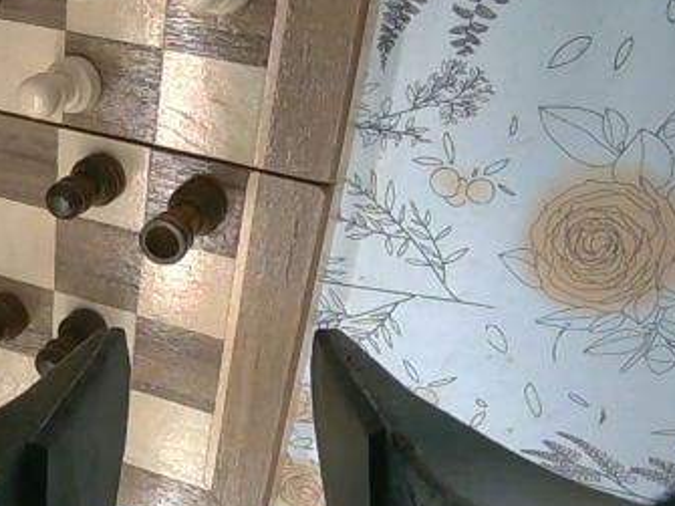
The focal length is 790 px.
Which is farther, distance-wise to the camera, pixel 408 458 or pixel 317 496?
pixel 317 496

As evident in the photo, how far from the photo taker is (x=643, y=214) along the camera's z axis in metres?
0.240

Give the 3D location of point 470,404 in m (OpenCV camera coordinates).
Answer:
(0.044, 0.051, 0.274)

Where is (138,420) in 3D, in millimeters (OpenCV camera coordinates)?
(-70, 59, 272)

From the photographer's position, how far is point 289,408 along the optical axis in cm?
26.0

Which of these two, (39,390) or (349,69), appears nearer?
(39,390)

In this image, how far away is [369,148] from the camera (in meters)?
0.246

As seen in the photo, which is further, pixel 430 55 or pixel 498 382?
pixel 498 382

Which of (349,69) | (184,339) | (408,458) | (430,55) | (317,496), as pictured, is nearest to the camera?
(408,458)

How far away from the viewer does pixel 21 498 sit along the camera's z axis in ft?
0.245

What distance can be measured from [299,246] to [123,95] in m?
0.068

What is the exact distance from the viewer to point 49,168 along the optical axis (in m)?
0.240

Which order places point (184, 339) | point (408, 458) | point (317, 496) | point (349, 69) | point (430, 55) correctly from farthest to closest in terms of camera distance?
point (317, 496) → point (184, 339) → point (430, 55) → point (349, 69) → point (408, 458)

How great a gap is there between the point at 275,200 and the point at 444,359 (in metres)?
0.083

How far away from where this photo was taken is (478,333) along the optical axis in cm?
26.4

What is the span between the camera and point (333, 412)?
0.416 ft

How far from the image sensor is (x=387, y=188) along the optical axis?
0.821 ft

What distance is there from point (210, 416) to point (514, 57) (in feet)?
0.485

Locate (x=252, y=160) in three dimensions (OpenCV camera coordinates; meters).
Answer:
(-0.025, -0.027, 0.226)

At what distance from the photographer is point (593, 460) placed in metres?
0.274

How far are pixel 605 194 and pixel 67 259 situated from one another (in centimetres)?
16.7

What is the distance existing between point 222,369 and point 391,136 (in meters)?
0.092

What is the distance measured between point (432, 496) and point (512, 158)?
0.178 m
